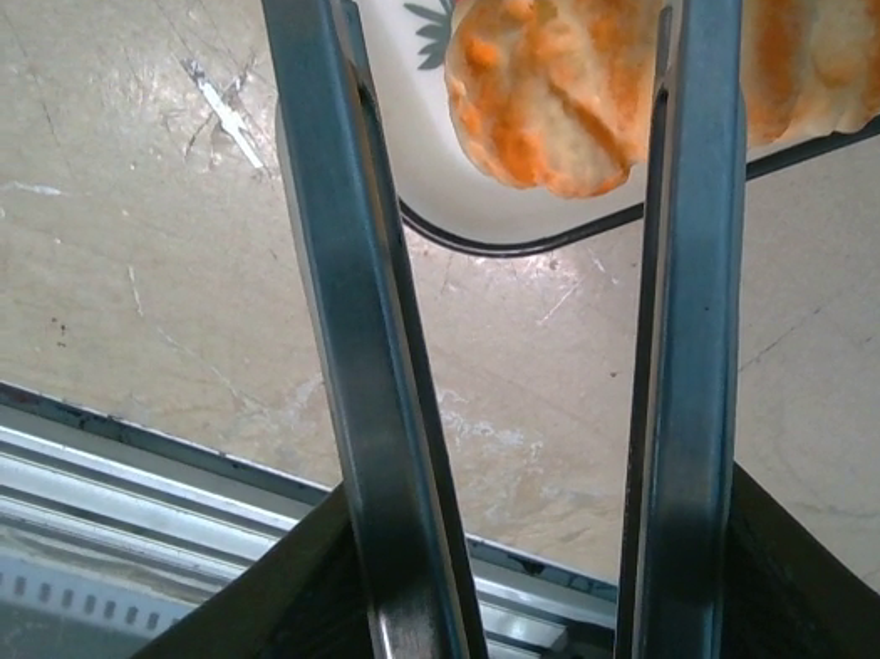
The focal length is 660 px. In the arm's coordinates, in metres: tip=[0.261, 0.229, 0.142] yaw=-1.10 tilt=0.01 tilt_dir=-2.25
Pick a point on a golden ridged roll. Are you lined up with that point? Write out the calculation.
Golden ridged roll: pixel (553, 89)
Where the gripper would land: (544, 155)
Error right in the picture ≈ 0.003 m
Error up in the picture ≈ 0.033 m
Picture right, in the arm's axes = (cos(yaw), sin(yaw)) = (cos(-1.10), sin(-1.10)) = (0.454, -0.891)
Picture up, in the arm's axes = (-sin(yaw), cos(yaw)) = (0.891, 0.454)
Move = error right × picture right + error up × picture up = 0.003 × (0.454, -0.891) + 0.033 × (0.891, 0.454) = (0.031, 0.012) m
Target = tip + move = (0.261, 0.229) + (0.031, 0.012) = (0.292, 0.241) m
Distance to move = √(0.031² + 0.012²) = 0.033 m
Lined up (within 0.02 m)? 0.033 ≥ 0.02, so no
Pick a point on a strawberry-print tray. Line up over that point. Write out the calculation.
Strawberry-print tray: pixel (488, 245)
Where the gripper would land: (544, 155)
Error right in the picture ≈ -0.019 m
Error up in the picture ≈ -0.028 m
Picture right, in the arm's axes = (cos(yaw), sin(yaw)) = (cos(-1.10), sin(-1.10)) = (0.454, -0.891)
Picture up, in the arm's axes = (-sin(yaw), cos(yaw)) = (0.891, 0.454)
Move = error right × picture right + error up × picture up = -0.019 × (0.454, -0.891) + (-0.028) × (0.891, 0.454) = (-0.034, 0.004) m
Target = tip + move = (0.261, 0.229) + (-0.034, 0.004) = (0.227, 0.233) m
Distance to move = √((-0.034)² + 0.004²) = 0.034 m
Lined up to begin with (within 0.02 m)? 0.034 ≥ 0.02, so no
